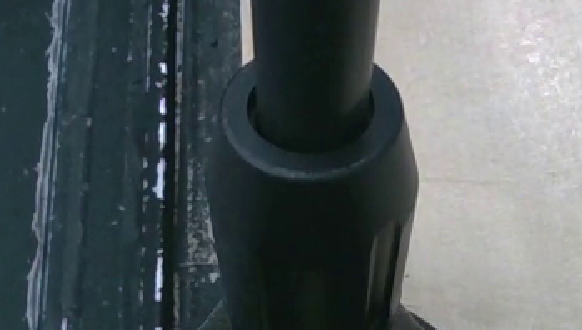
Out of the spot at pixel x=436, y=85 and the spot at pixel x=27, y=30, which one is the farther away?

spot at pixel x=27, y=30

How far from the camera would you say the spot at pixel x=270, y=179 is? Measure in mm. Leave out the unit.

72

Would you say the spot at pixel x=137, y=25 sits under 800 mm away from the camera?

yes

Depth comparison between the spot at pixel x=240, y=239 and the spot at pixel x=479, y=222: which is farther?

spot at pixel x=479, y=222

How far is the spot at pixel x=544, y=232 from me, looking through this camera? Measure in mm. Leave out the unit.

270

